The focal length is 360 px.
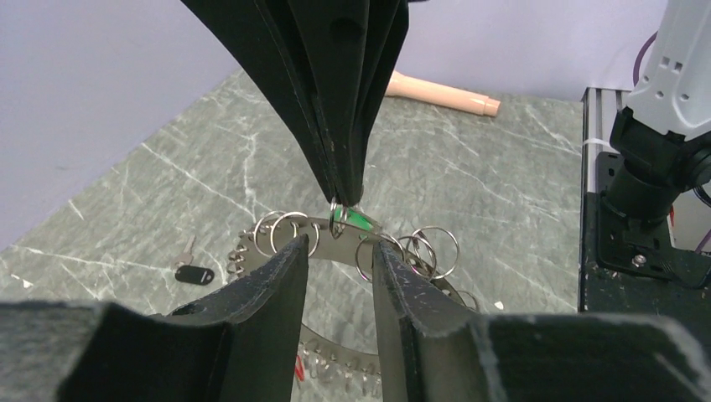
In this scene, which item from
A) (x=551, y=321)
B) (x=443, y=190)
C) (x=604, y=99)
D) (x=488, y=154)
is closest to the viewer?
(x=551, y=321)

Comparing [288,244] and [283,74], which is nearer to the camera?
[283,74]

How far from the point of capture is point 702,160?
0.325 metres

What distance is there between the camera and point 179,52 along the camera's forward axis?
0.680 m

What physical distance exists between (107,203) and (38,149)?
0.376 feet

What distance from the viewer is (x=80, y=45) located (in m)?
0.527

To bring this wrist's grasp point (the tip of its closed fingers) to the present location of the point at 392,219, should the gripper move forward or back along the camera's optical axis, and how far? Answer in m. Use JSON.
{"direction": "forward", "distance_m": 0.319}

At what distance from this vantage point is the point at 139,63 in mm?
616

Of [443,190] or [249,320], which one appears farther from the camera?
[443,190]

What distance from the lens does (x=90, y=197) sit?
21.95 inches

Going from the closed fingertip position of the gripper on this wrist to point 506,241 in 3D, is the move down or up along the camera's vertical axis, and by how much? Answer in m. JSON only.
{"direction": "down", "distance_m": 0.028}

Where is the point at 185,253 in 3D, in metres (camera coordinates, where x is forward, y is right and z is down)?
(0.461, -0.216, 0.064)

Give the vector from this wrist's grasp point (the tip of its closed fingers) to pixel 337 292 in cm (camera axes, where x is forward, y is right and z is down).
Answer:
(25.3, -1.3, 8.2)

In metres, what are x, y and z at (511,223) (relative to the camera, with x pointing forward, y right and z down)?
(0.446, 0.194, 0.025)

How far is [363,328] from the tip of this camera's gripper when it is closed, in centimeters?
24.9

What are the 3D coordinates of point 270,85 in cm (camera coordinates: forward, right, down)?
(10.7, -2.5, -3.5)

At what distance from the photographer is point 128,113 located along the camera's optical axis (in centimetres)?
61.8

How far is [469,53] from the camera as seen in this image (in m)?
0.667

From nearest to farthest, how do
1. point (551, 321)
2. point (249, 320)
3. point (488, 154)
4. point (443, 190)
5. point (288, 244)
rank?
point (551, 321), point (249, 320), point (288, 244), point (443, 190), point (488, 154)

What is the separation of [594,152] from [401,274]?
0.537 m

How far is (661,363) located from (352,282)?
1.271ft

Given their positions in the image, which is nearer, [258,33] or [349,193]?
[258,33]

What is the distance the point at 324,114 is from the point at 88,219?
22.18 inches

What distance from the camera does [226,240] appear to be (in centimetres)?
47.0

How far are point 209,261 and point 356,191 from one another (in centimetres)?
36.2

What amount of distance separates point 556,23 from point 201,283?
25.85 inches

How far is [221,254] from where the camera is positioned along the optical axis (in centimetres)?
45.6
